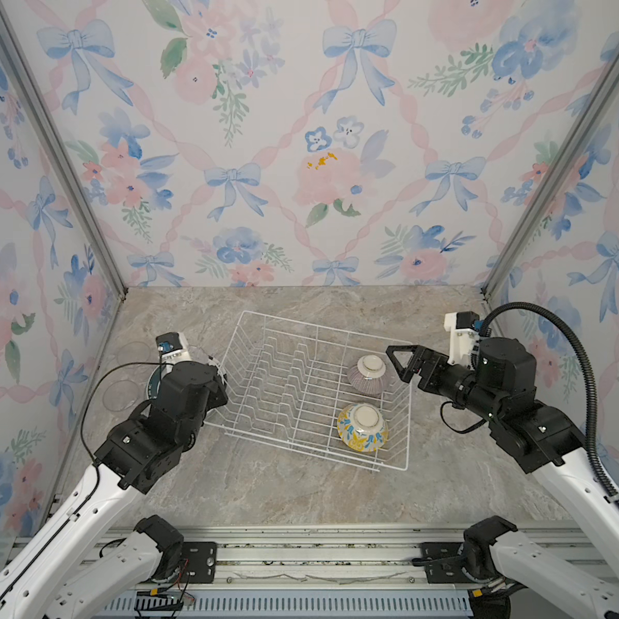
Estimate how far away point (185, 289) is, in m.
1.23
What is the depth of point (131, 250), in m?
1.15
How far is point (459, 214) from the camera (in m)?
1.05
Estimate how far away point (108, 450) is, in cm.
47.9
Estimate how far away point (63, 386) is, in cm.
95.1
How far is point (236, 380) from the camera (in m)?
0.97
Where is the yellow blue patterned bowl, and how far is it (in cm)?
(362, 427), 85.5 cm
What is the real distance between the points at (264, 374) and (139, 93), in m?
0.70
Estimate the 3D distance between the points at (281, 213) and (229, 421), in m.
0.57
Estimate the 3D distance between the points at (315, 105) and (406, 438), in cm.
74.6
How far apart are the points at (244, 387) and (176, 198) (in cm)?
52.8
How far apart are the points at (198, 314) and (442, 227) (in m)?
0.76
